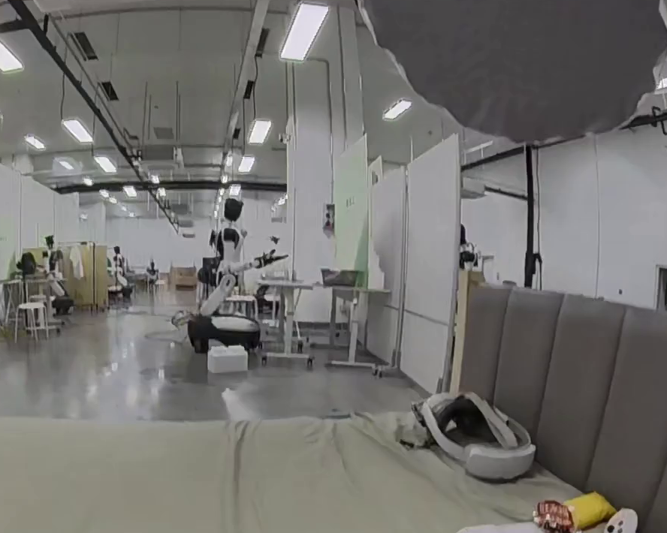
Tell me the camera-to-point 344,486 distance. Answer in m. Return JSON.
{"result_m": 0.65}
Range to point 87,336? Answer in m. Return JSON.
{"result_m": 4.54}
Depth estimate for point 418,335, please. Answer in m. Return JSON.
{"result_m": 3.31}
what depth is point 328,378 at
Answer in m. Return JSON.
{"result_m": 3.48}
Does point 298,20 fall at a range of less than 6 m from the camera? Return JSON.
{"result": true}
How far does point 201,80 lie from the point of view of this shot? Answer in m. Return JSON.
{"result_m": 6.89}
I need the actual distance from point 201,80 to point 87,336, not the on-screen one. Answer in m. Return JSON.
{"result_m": 4.79}
